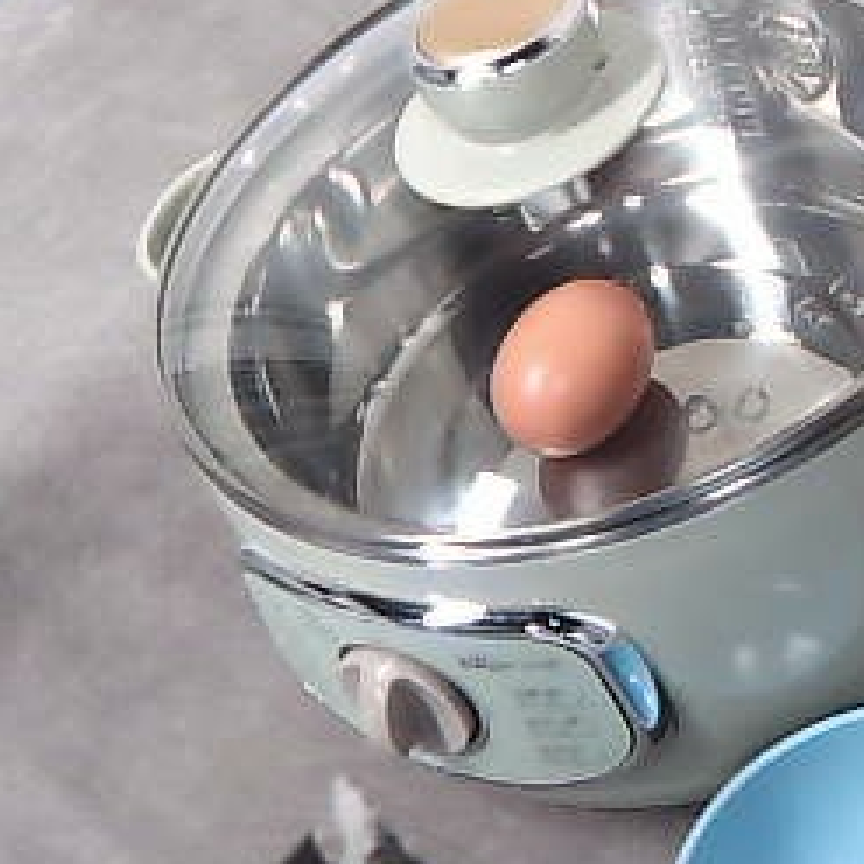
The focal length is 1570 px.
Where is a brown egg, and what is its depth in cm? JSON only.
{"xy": [571, 376], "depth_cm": 44.9}
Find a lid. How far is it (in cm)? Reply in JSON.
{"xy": [764, 106], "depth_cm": 45.4}
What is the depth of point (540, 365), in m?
0.452
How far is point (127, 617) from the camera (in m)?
0.586
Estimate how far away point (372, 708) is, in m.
0.394
